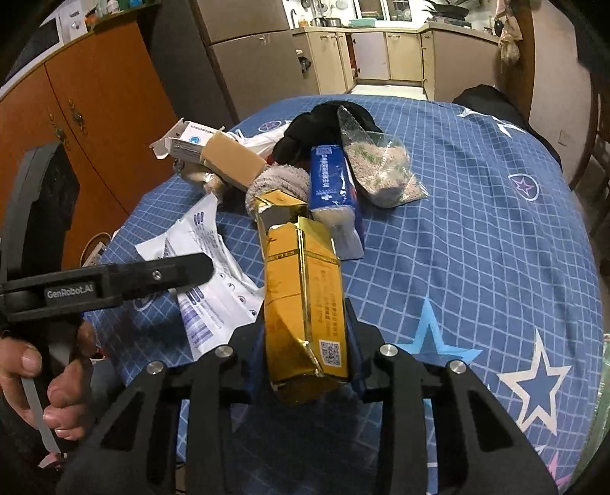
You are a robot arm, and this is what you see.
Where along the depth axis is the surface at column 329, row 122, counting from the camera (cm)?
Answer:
17.6 cm
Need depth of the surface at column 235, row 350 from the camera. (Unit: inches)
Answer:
3.0 in
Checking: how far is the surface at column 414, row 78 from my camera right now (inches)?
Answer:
80.3 in
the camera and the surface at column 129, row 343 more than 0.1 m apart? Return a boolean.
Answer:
True
